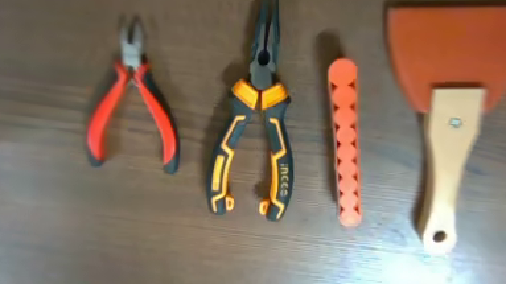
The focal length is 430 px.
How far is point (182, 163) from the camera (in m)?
0.332
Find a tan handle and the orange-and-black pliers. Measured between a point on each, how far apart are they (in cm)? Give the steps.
Tan handle: pixel (453, 119), depth ≈ 29.6 cm
Orange-and-black pliers: pixel (259, 94), depth ≈ 29.7 cm
Offset in the image plane ≈ 13.6 cm
Depth offset = 29.7 − 29.6 = 0.1 cm
Distance = √(offset in the image plane² + depth offset²) = √(13.6² + 0.1²) = 13.6 cm
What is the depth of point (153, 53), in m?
0.308
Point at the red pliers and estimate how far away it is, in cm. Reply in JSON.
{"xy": [130, 68], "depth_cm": 30.3}
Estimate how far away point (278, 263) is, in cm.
35.6
